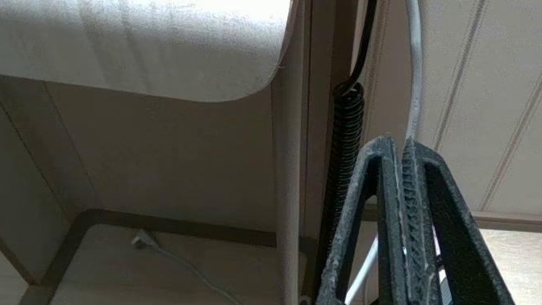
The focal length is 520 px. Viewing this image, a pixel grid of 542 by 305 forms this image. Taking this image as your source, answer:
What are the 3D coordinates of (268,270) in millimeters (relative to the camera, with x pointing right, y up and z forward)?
(-2, -209, 926)

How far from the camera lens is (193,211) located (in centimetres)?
94.7

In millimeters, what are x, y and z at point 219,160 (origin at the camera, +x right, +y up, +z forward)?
(-74, -14, 823)

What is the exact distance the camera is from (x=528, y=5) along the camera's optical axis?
0.61 metres

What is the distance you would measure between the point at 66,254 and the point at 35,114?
275mm

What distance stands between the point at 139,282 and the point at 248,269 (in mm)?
183

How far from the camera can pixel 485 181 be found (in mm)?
870

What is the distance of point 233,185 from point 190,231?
169mm

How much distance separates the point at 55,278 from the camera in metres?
0.92

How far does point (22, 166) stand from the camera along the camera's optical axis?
2.711 ft

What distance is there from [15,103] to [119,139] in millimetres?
138

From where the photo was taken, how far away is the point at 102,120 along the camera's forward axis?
0.80m

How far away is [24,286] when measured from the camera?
3.027 ft

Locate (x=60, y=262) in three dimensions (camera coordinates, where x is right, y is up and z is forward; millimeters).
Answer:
(-349, -188, 943)

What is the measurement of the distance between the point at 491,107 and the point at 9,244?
2.443 feet

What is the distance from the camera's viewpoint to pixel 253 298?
89.2 cm

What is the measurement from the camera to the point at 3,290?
926 mm
